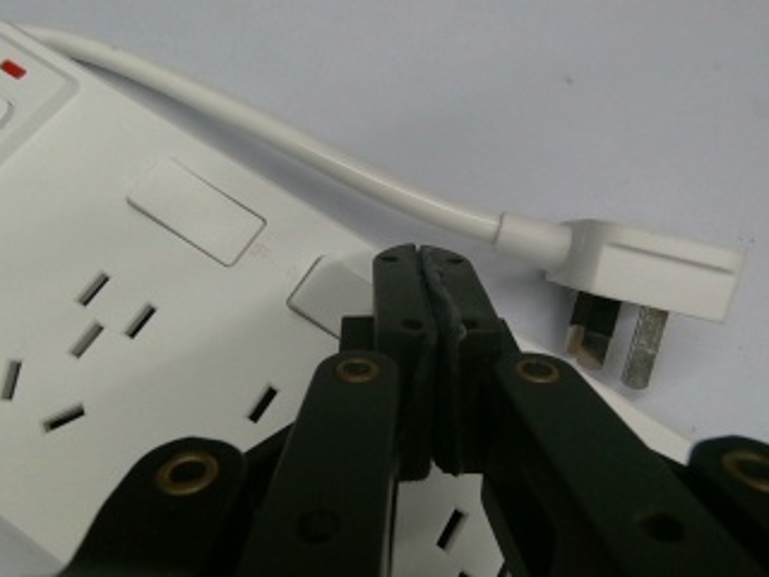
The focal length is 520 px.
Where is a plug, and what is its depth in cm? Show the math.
Location: (621, 263)
Opposite edges: (591, 367), (625, 227)
Size in pixels = √((625 - 591)² + (367 - 227)²) = 144 px
Actual size ≈ 3.4 cm
Distance from the camera = focal length · actual size / size in pixels = 520 · 3.4 / 144 = 12.3 cm
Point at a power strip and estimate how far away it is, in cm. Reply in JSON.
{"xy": [114, 294], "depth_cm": 11.0}
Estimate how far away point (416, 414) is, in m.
0.079
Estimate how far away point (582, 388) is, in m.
0.070
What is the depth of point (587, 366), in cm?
12.4
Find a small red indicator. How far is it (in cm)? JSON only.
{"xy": [8, 66], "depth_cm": 12.4}
